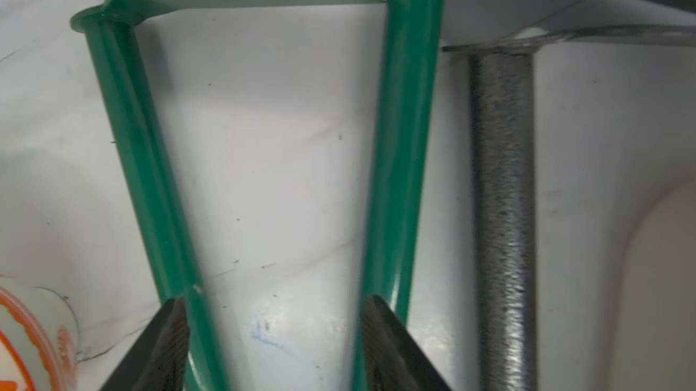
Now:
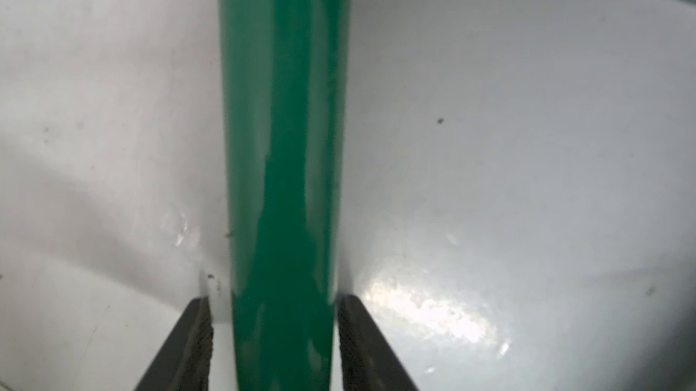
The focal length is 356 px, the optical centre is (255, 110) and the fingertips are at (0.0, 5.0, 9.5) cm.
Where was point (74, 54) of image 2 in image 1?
[65, 103]
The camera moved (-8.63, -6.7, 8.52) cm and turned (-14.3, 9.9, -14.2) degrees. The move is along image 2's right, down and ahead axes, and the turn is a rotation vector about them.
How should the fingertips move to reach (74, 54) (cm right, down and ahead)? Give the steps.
Same point in image 1: (65, 103)
Lens distortion: small
Corrected for the turn = (65, 103) rotated by (14.3, -9.9, 14.2) degrees = (-16, -59)
Parallax in y = -59 - 54 = -113 px
Pixels from centre = -59 - 110 = -169 px
Depth = (focal length · move down - pixels from centre · move ahead) / parallax = (356 · (-6.7) - (-169) · 8.52) / (-113) = (-2385.2 - (-1439.88)) / (-113) = -945.32 / (-113) = 8.4 cm
Right of the camera = (x - centre x) · depth / focal length = (74 - 255) · 8.4 / 356 = -4.3 cm
Down from the camera = (y - centre y) · depth / focal length = (54 - 110) · 8.4 / 356 = -1.3 cm
Offset = (right, down, depth) - fingertips = (-4.3, -1.3, 8.4) - (0.0, 5.0, 9.5) = (-4.3, -6.3, -1.1) cm
Between the fingers? no
